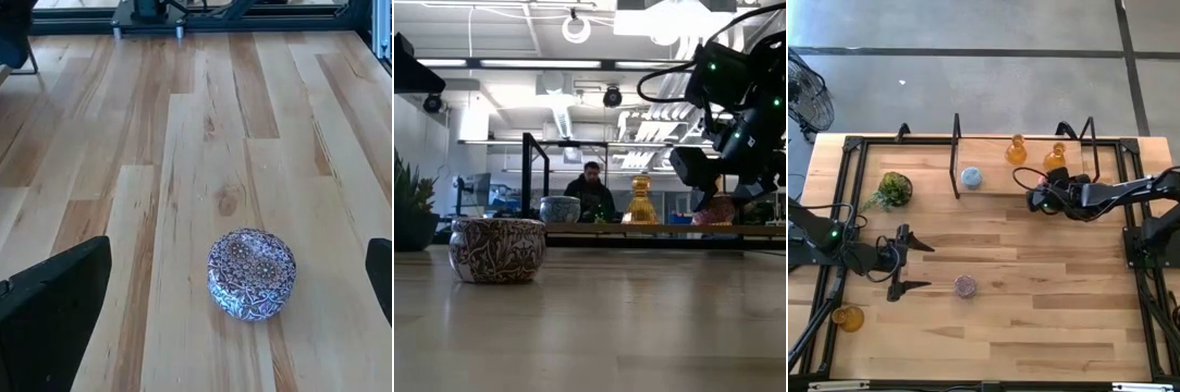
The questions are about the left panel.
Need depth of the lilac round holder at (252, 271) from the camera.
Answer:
24.2 cm
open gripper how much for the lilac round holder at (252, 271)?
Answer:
6.2 cm
